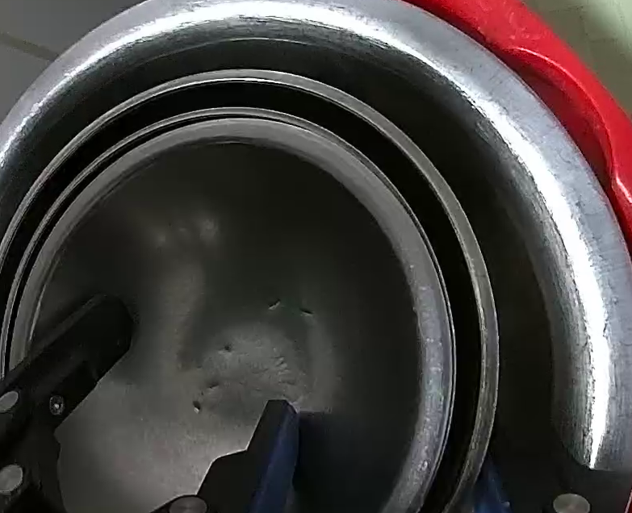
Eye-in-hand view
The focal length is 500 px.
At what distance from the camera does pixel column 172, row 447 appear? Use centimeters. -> 14.0
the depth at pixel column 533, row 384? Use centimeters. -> 10.6
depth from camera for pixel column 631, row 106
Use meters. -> 0.150
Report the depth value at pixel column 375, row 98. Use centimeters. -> 12.2
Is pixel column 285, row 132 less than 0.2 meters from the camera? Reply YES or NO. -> YES
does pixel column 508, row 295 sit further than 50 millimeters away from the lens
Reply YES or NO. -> YES
